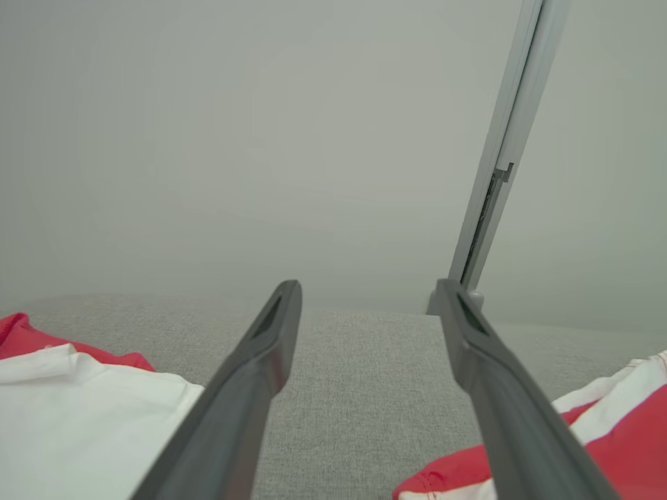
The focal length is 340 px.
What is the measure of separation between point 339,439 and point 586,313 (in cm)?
73.7

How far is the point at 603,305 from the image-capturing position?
67.6cm

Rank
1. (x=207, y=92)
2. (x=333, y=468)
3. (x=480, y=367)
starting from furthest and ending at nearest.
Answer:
1. (x=207, y=92)
2. (x=333, y=468)
3. (x=480, y=367)

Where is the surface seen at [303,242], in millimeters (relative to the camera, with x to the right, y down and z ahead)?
(-55, -13, 672)

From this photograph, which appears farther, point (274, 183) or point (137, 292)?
point (137, 292)

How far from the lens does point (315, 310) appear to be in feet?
1.20

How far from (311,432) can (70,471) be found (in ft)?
0.42

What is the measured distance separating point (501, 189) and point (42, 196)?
2.740 ft

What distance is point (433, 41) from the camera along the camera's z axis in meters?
0.52

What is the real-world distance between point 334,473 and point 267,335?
15.6 centimetres

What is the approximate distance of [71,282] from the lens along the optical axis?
0.74 metres

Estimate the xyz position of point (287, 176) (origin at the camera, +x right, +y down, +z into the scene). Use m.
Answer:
(-0.079, -0.128, 0.622)

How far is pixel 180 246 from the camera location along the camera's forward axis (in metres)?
0.69

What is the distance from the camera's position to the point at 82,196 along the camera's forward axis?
66.4 cm

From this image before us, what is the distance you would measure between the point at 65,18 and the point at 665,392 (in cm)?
85.4

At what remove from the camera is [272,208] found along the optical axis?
0.65 m

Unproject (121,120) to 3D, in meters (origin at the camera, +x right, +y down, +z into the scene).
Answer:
(-0.344, -0.212, 0.604)

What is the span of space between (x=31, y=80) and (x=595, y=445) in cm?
84.7

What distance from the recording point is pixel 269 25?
530mm

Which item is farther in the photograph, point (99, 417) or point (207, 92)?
point (207, 92)

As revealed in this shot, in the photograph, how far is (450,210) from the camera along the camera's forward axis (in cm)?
62.5

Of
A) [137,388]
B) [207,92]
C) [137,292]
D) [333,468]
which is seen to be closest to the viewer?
[333,468]

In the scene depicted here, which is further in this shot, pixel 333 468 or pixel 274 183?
pixel 274 183
